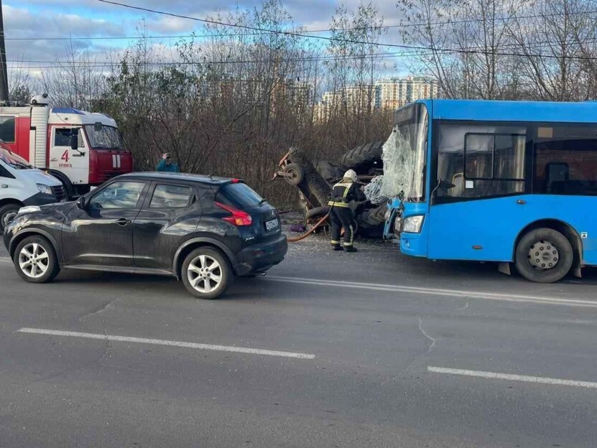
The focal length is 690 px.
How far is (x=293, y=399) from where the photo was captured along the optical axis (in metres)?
5.40

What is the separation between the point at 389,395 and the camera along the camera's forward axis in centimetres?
560

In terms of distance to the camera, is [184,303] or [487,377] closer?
[487,377]

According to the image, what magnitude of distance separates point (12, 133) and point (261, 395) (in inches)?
679

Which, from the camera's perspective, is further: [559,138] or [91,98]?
[91,98]

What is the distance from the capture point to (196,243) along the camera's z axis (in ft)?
28.9

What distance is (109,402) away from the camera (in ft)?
17.0

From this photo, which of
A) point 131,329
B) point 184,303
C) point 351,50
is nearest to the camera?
point 131,329

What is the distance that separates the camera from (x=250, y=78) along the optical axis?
80.8 feet

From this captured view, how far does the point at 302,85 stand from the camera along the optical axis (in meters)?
25.2

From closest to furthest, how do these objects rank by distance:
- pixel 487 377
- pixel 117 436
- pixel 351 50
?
pixel 117 436 < pixel 487 377 < pixel 351 50

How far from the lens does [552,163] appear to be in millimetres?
10843

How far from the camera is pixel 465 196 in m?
10.9

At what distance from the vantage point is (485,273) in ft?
38.6

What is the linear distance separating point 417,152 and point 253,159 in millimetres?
12563

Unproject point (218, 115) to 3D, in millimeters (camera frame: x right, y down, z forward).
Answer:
(-2775, -3789, 23814)

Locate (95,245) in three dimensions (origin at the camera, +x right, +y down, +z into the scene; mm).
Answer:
(-2701, 294, 9084)

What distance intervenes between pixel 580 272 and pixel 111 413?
8.49m

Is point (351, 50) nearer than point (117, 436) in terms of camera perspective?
No

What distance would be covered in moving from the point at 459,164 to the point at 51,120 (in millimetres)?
13517

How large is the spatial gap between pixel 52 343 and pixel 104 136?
15404mm

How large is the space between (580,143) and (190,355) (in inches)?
289

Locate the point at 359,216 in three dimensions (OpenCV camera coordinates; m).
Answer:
(1.30, -0.17, 14.97)
